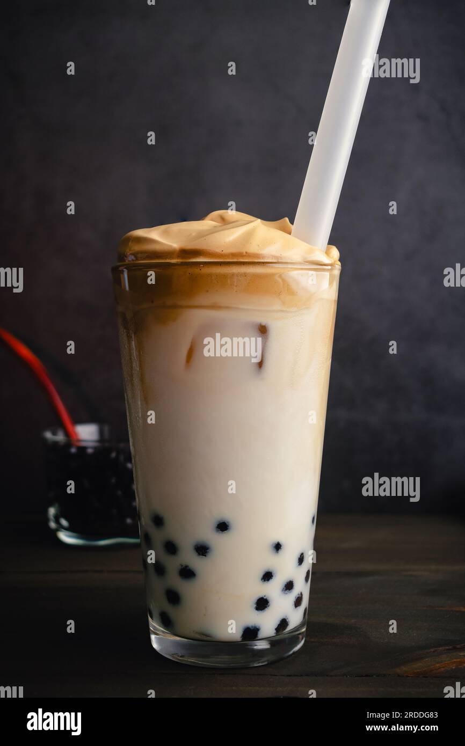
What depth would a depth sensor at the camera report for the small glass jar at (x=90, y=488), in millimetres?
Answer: About 573mm from the camera.
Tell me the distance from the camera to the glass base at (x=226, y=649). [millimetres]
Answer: Its depth is about 413mm.
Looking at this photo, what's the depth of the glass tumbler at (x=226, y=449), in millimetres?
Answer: Roughly 407mm.
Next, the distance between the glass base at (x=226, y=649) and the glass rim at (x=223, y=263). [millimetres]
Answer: Around 145mm, point to point.
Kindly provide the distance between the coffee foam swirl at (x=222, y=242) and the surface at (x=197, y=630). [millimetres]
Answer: The distance is about 147mm.
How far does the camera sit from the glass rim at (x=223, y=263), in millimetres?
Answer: The camera is 399mm from the glass rim at (x=223, y=263).
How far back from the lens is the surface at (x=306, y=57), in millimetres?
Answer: The surface at (x=306, y=57) sits about 675mm away.
